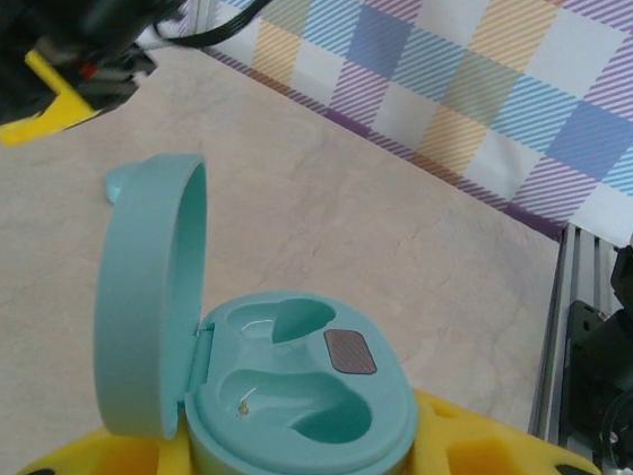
How much further from the camera does the surface at (x=261, y=283) appear to be than the surface at (x=326, y=326) (m)? Digits only.
0.314
How much further from the camera does the surface at (x=396, y=316) appear to be than the surface at (x=142, y=461) (m)? Digits only.
0.363
How much further from the camera does the surface at (x=207, y=13) appear to be than the surface at (x=476, y=408) (m)? Digits only.
0.444
Depth of the surface at (x=233, y=127) from the viewer (m)? Digits only.
0.618
